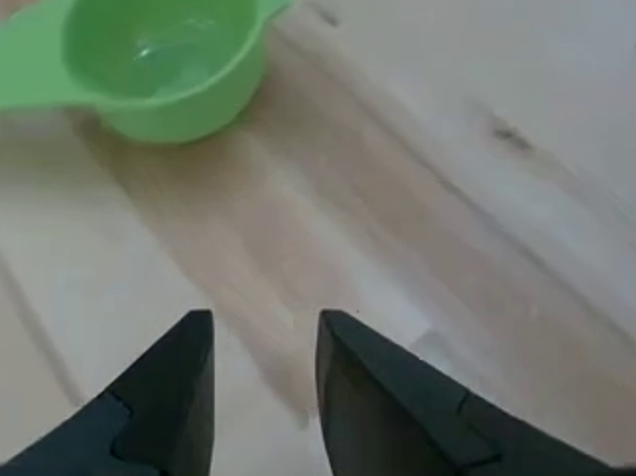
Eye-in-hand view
- From the camera's point of view, how much farther is the point at (264, 386) than the point at (388, 345)? No need to be exact.
- 8 centimeters
- From the camera's point of view, how much farther is the green cup seen at (156, 40) than the point at (552, 303)? No need to be exact.
- 3 centimeters
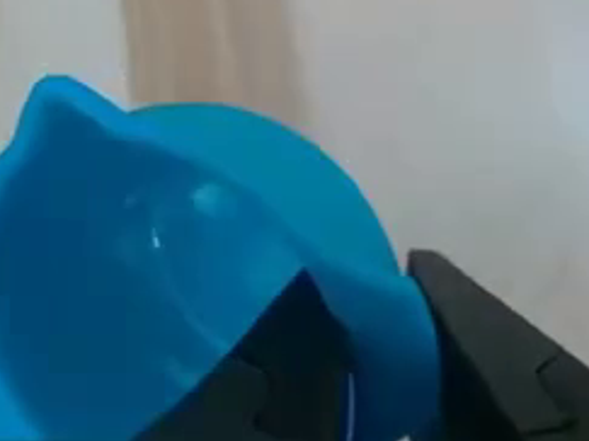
- From the camera's point of view, how much farther is the point at (408, 197) than the point at (437, 345)? No need to be exact.
- 8 centimeters
